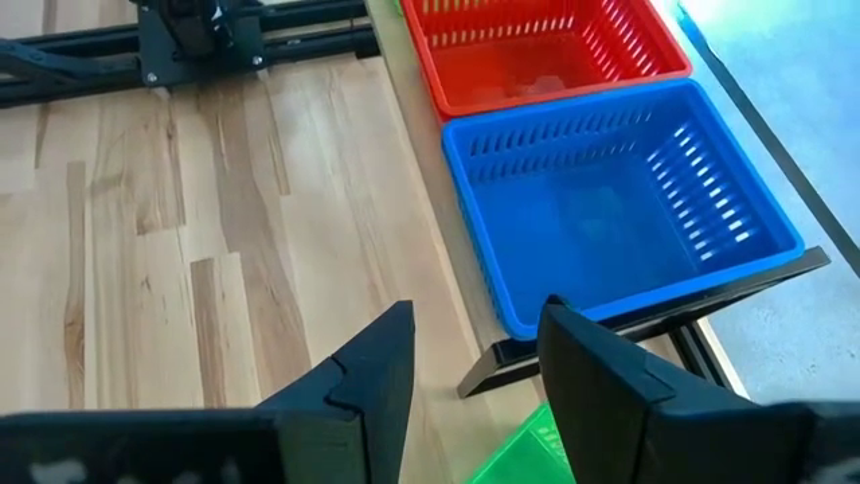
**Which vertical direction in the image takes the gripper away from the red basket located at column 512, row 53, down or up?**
down

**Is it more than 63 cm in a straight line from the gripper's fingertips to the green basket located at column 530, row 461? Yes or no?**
no

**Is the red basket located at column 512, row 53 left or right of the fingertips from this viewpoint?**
right

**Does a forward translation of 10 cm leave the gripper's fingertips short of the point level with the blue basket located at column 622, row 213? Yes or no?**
yes

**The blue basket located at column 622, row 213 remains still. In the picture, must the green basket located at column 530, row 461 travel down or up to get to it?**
up

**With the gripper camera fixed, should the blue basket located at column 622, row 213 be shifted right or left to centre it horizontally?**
left

